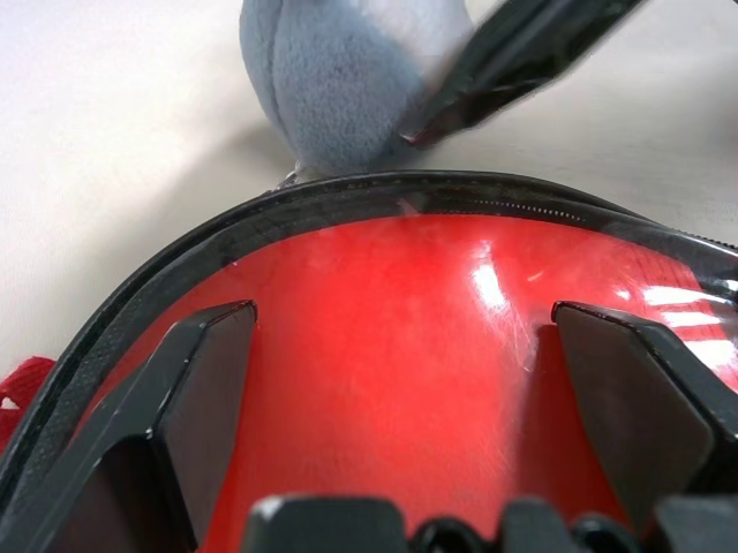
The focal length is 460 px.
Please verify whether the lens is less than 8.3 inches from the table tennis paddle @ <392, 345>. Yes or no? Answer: yes
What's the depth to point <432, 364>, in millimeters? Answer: Roughly 102 millimeters.
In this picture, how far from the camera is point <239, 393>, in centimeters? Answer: Point <239, 393> sits about 9 centimeters away.
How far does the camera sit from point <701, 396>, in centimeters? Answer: About 6 centimeters from the camera.
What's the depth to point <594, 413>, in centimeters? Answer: 9 centimeters from the camera.
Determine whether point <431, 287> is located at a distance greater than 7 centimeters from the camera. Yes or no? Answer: yes
